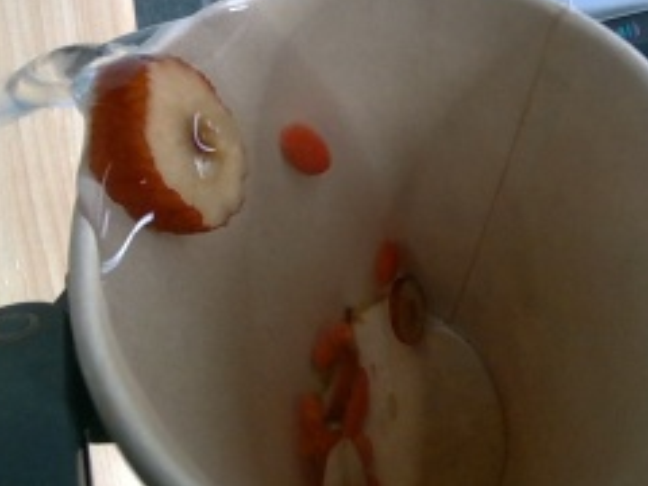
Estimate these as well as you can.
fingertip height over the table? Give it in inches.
11.6
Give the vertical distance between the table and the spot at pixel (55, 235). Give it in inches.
0.0
